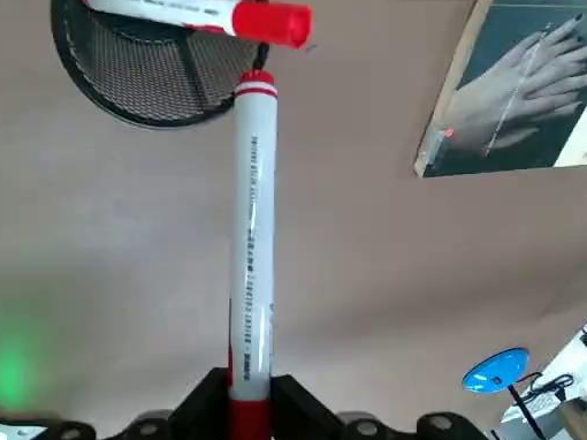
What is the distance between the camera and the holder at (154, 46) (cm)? 27.4 centimeters
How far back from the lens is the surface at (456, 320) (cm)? 70.3 centimeters
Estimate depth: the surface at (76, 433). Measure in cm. 10.2 centimeters
